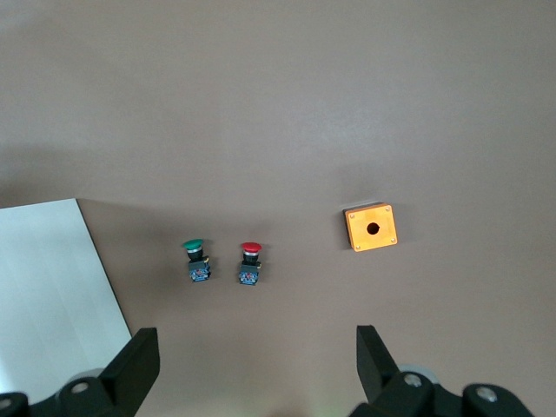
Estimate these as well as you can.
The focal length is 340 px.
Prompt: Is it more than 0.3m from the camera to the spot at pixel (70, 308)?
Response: Yes

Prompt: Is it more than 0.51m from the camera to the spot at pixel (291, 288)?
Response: Yes

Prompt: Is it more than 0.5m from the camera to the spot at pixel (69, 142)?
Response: Yes

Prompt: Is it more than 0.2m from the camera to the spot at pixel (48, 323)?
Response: Yes

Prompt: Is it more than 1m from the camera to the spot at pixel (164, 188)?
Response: No

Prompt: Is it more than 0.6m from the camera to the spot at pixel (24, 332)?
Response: No

